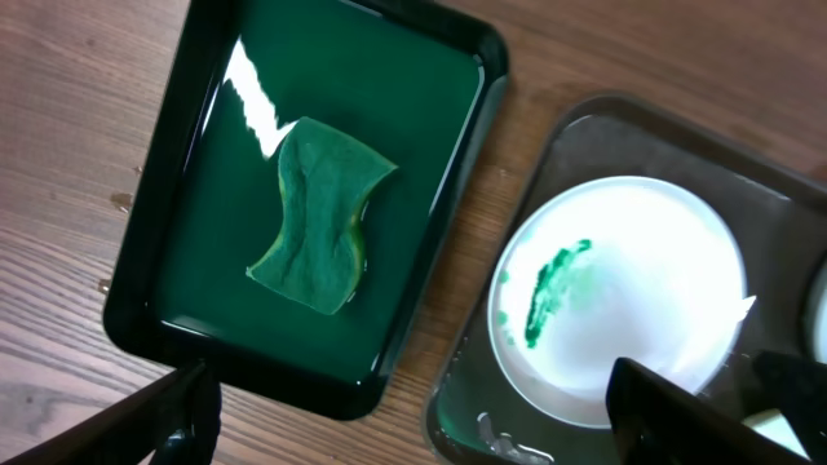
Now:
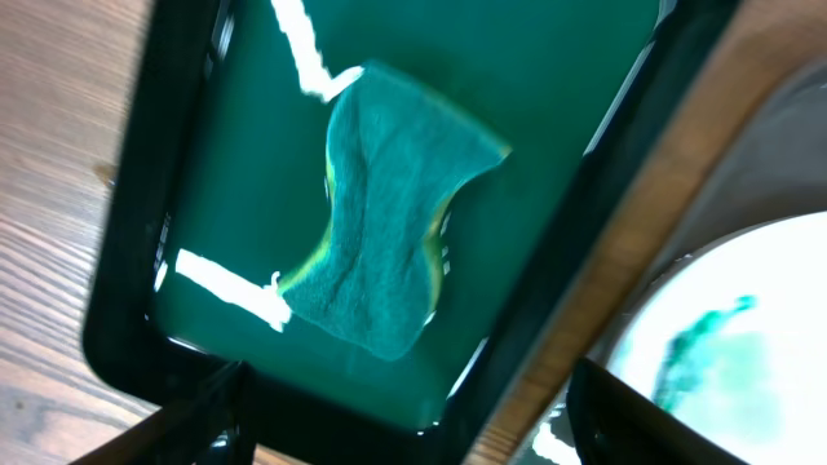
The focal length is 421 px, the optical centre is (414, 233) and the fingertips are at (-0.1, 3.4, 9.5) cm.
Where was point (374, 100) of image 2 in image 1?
[307, 137]
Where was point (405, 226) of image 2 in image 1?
[331, 217]
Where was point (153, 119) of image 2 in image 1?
[162, 158]
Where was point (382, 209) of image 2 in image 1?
[316, 207]
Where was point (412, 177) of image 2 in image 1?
[334, 185]
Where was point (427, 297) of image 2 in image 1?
[350, 266]
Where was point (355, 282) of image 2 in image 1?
[302, 259]
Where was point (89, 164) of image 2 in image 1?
[107, 195]
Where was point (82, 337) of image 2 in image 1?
[103, 314]
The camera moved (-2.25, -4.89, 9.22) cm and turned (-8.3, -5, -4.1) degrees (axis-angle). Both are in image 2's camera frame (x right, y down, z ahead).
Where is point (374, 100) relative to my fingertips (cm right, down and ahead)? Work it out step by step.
Same point in image 1: (307, 137)
Lens distortion: small
Corrected for the turn = (307, 137) rotated by (8.3, 5, 4.1) degrees = (351, 66)
Shift in y = 66 - 100 = -34 px
Pixels from centre = 66 - 233 = -167 px
Depth = (focal length * move down - pixels from centre * move ahead) / shift = (421 * (-4.89) - (-167) * 9.22) / (-34) = (-2058.69 - (-1539.74)) / (-34) = -518.95 / (-34) = 15.3 cm
Right of the camera = (x - centre x) * depth / focal length = (374 - 414) * 15.3 / 421 = -1.5 cm
Down from the camera = (y - centre y) * depth / focal length = (100 - 233) * 15.3 / 421 = -4.8 cm
From the fingertips = (right, down, depth) - fingertips = (-1.5, -4.8, 15.3) - (-0.1, 3.4, 9.5) = (-1.4, -8.2, 5.8) cm
If I closed now, would that point be between the fingertips? no
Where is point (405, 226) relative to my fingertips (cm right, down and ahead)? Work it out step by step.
Same point in image 1: (331, 217)
Lens distortion: small
Corrected for the turn = (331, 217) rotated by (8.3, 5, 4.1) degrees = (371, 151)
Shift in y = 151 - 226 = -75 px
Pixels from centre = 151 - 233 = -82 px
Depth = (focal length * move down - pixels from centre * move ahead) / shift = (421 * (-4.89) - (-82) * 9.22) / (-75) = (-2058.69 - (-756.04)) / (-75) = -1302.65 / (-75) = 17.4 cm
Right of the camera = (x - centre x) * depth / focal length = (405 - 414) * 17.4 / 421 = -0.4 cm
Down from the camera = (y - centre y) * depth / focal length = (226 - 233) * 17.4 / 421 = -0.3 cm
From the fingertips = (right, down, depth) - fingertips = (-0.4, -0.3, 17.4) - (-0.1, 3.4, 9.5) = (-0.3, -3.7, 7.9) cm
If I closed now, would that point be between the fingertips? no
